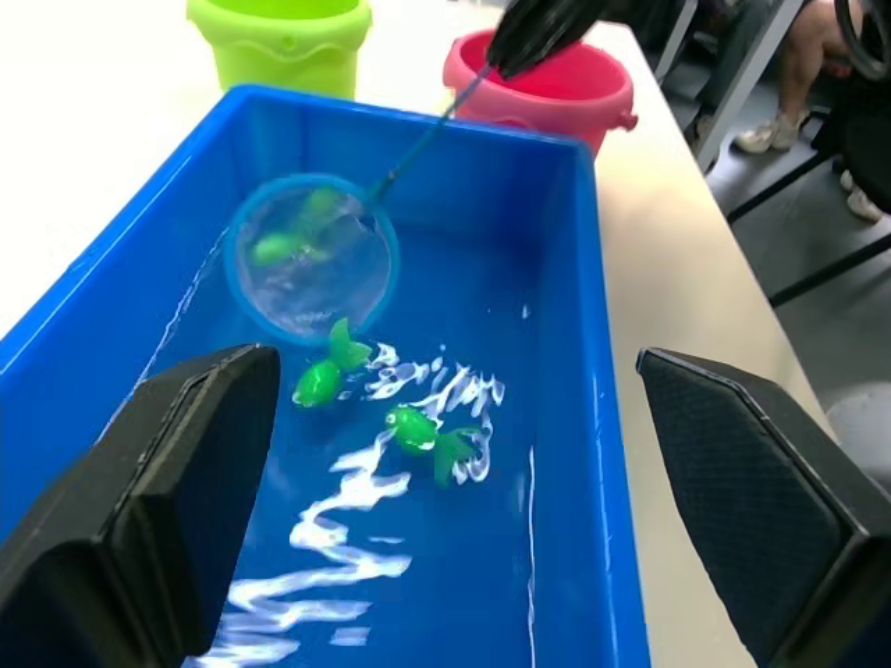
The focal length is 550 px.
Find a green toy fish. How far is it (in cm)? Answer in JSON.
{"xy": [316, 388], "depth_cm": 21.3}
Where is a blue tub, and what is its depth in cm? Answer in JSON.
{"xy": [533, 284], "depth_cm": 28.5}
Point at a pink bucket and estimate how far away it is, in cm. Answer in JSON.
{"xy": [579, 105], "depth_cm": 27.2}
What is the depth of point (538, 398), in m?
0.23
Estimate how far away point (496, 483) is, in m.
0.20
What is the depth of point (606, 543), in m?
0.14
